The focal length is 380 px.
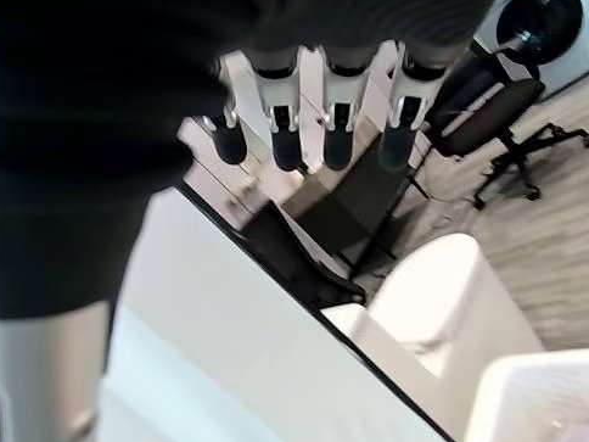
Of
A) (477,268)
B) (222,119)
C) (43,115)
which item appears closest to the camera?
(43,115)

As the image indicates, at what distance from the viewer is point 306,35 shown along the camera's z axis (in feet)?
0.255

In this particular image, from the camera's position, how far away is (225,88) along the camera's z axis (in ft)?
0.204

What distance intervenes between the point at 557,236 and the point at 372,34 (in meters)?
1.688

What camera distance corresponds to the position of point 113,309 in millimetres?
66

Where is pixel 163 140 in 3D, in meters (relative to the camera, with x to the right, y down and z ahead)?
(-0.019, -0.012, 0.056)

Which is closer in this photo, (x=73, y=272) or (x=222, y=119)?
(x=73, y=272)

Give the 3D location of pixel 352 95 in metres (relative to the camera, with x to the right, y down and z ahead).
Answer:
(0.023, -0.050, 0.152)

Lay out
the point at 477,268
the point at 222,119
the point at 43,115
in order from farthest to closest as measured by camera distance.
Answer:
1. the point at 477,268
2. the point at 222,119
3. the point at 43,115

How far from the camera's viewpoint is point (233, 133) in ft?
0.573

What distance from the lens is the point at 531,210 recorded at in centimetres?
167.8

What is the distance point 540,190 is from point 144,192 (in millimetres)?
2014

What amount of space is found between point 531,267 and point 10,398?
5.508 ft

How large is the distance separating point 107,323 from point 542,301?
1.531m

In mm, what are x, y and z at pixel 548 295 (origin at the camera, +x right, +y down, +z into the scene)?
(861, 252, 1298)

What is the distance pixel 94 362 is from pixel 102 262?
19 mm

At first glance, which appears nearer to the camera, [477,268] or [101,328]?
[101,328]

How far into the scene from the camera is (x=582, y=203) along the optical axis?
58.44 inches

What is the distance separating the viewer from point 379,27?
76 mm

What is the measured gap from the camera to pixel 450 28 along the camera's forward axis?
8.0 cm

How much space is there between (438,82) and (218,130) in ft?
0.307

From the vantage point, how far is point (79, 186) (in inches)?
1.97
